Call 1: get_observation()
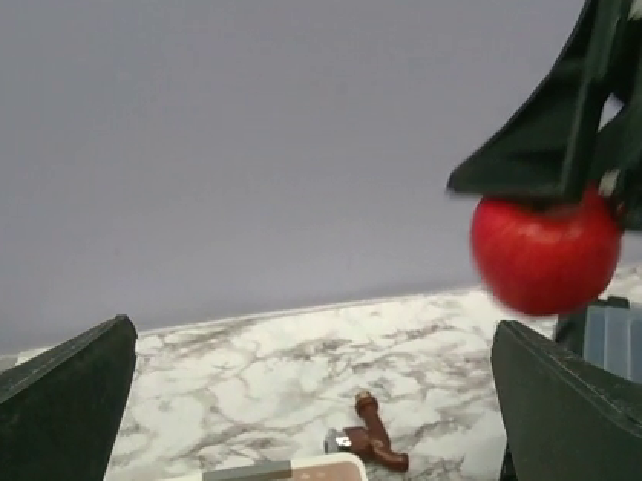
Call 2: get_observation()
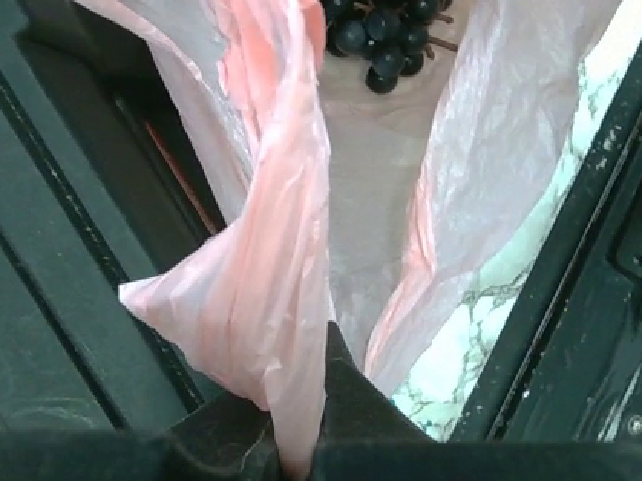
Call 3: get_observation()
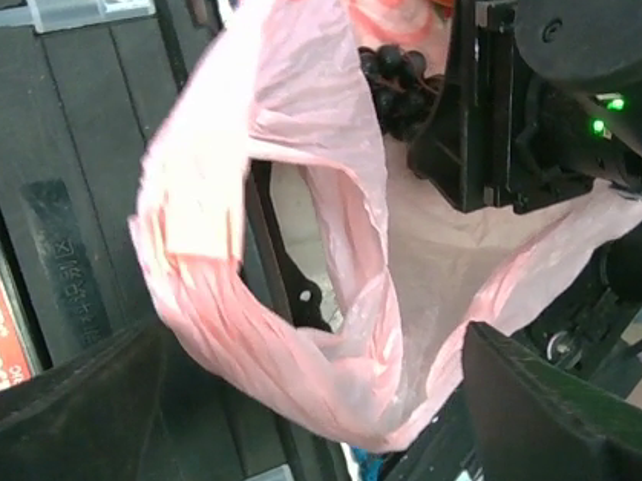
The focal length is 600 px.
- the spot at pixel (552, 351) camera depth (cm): 45
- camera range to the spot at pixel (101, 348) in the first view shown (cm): 13
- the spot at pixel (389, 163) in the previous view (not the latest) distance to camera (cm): 35
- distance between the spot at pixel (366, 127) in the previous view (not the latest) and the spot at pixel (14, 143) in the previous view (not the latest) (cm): 24
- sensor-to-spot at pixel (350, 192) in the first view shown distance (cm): 79
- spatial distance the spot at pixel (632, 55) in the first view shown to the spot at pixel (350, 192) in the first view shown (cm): 53
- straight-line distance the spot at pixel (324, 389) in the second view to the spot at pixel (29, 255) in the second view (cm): 8
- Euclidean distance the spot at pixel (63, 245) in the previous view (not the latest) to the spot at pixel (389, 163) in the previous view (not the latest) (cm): 24
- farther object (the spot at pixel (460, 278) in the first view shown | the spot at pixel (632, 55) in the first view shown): spot at pixel (460, 278) in the first view shown
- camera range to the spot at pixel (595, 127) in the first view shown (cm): 27
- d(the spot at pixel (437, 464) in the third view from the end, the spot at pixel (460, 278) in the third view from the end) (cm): 34
